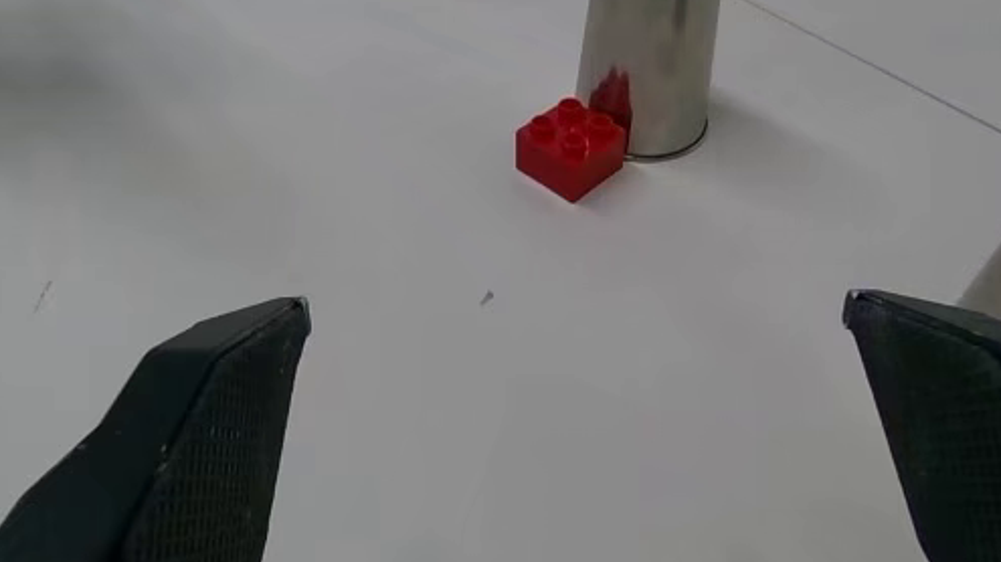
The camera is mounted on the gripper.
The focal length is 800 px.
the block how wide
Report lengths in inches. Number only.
1.4
